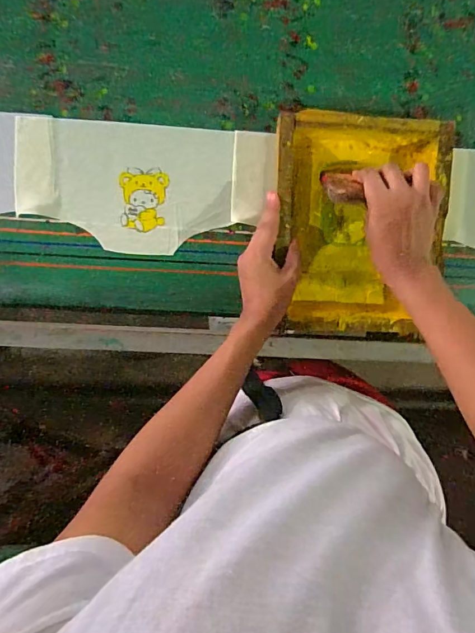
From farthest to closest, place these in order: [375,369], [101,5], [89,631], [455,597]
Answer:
[375,369] > [101,5] > [455,597] > [89,631]

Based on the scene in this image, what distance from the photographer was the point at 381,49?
59.2cm

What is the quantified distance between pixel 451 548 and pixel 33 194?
63.8cm

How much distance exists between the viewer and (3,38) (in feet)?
1.840

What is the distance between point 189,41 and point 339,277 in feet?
1.324

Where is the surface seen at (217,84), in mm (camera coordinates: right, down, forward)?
(-29, -334, 597)

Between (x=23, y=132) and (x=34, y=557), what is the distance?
53.0 cm

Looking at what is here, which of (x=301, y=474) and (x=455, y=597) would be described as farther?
(x=301, y=474)

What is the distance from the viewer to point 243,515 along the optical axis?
0.297 m

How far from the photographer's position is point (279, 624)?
0.217m

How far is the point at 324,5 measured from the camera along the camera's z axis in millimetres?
581

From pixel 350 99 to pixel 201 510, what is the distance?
22.35 inches

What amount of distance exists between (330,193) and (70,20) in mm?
424

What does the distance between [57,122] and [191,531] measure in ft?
1.801

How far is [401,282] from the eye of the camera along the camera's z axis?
0.504 m

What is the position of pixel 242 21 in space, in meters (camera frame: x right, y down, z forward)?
(0.007, -0.412, 0.579)

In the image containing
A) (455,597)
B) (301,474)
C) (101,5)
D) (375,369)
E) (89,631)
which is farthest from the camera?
(375,369)

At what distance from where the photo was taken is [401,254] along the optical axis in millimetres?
502

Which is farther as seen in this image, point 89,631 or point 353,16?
point 353,16

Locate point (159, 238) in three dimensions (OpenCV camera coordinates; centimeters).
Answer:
(-11.3, -11.4, 60.8)

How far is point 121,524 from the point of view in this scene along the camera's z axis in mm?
380

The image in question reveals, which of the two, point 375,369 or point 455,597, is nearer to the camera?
point 455,597

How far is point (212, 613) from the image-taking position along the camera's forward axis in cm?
21.6
